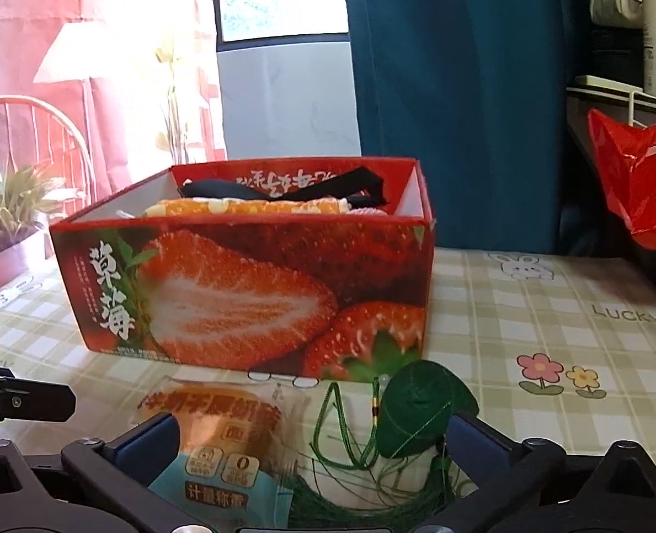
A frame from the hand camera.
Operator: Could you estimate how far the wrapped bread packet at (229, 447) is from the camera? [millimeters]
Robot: 198 mm.
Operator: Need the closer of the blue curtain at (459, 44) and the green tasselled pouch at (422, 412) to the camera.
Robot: The green tasselled pouch.
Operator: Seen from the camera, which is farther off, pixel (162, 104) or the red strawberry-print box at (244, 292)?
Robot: Pixel (162, 104).
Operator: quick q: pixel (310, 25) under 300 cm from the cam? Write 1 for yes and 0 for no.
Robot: 1
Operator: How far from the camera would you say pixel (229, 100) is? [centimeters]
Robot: 199.9 cm.
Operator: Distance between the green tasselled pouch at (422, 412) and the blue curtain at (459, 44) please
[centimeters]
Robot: 44.8 cm.
